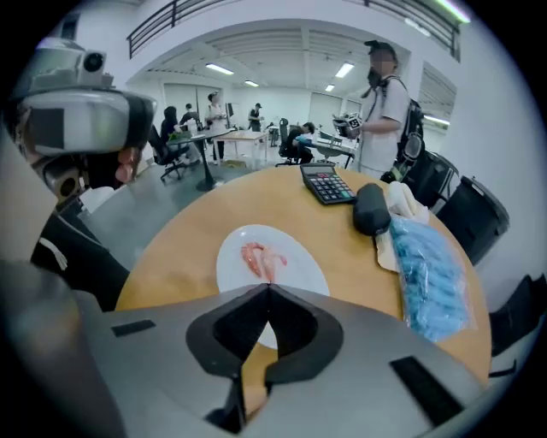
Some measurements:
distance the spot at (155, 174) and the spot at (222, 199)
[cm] 322.7 centimeters.
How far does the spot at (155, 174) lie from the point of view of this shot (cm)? 221.6 centimeters.
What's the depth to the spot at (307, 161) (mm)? 2309 millimeters.
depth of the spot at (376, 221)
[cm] 17.8 centimeters.
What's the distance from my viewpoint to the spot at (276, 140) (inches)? 138.6 inches.
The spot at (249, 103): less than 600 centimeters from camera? Yes.
